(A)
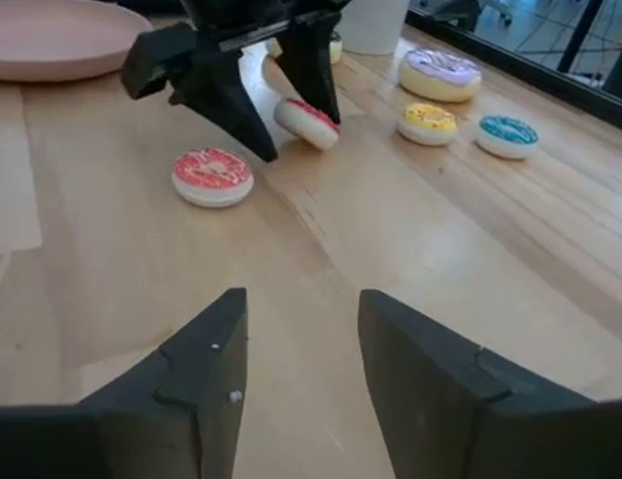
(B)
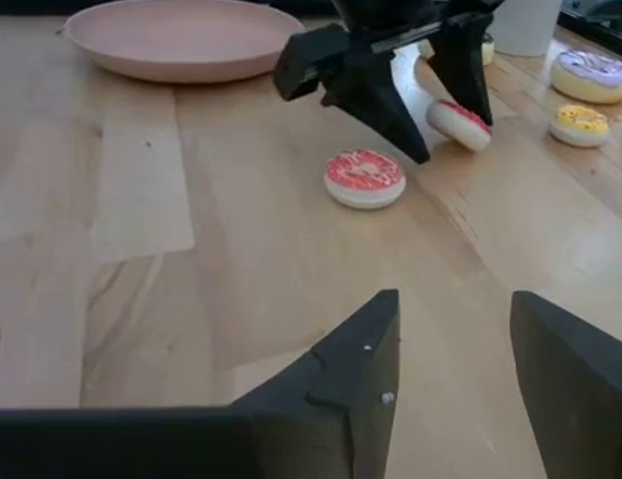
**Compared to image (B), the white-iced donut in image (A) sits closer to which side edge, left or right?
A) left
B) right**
A

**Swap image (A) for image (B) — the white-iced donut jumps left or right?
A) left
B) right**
B

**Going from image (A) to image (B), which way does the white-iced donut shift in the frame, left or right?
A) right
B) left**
A

